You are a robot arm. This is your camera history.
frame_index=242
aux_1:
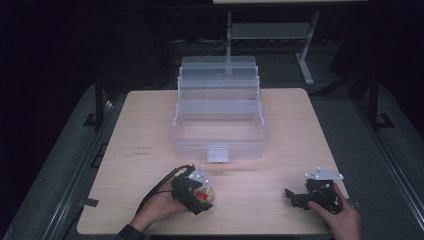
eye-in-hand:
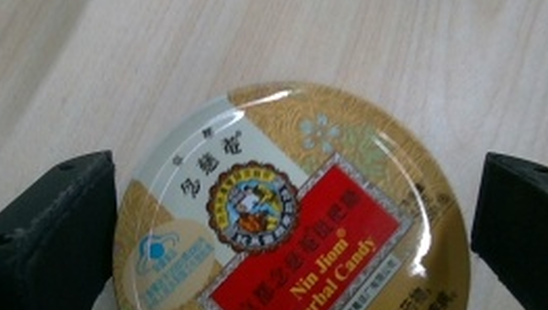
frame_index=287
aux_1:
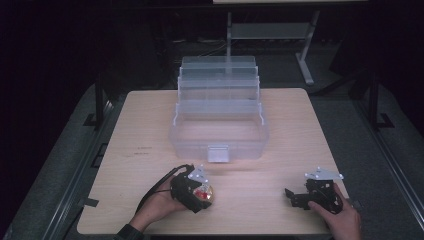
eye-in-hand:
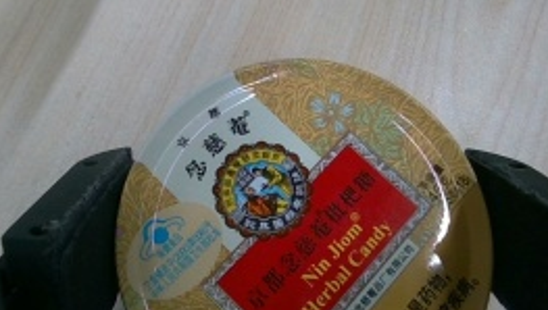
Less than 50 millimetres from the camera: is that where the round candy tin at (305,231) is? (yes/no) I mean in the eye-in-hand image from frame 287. no
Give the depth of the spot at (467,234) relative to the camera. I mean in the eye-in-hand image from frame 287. 81 millimetres
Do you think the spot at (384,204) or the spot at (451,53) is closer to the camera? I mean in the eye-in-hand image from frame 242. the spot at (384,204)
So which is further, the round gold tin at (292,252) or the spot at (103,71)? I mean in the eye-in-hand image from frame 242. the spot at (103,71)
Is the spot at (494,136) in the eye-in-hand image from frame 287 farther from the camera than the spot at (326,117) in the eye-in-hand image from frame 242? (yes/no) yes
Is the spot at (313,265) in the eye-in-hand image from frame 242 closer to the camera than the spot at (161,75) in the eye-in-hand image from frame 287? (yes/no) yes
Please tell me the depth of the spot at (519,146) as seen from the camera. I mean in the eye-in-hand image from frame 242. 128 millimetres
